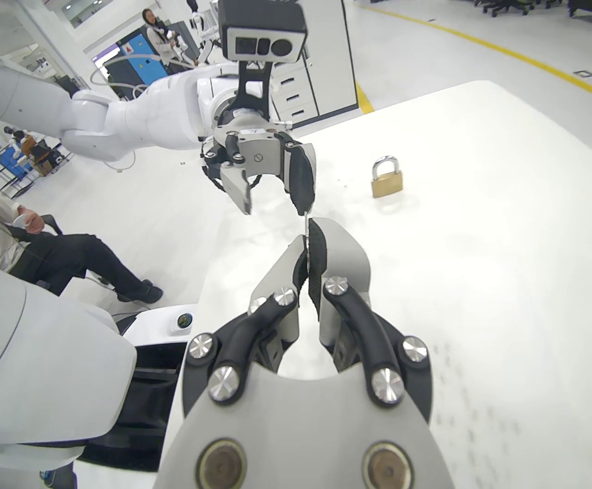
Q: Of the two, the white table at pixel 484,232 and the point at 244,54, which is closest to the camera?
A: the point at 244,54
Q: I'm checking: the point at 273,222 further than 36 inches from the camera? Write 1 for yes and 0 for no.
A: 0
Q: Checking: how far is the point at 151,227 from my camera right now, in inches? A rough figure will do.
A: 79 inches
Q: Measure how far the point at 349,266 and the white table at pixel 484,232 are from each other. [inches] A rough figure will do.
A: 10 inches
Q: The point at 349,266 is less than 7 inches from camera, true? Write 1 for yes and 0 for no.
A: 1
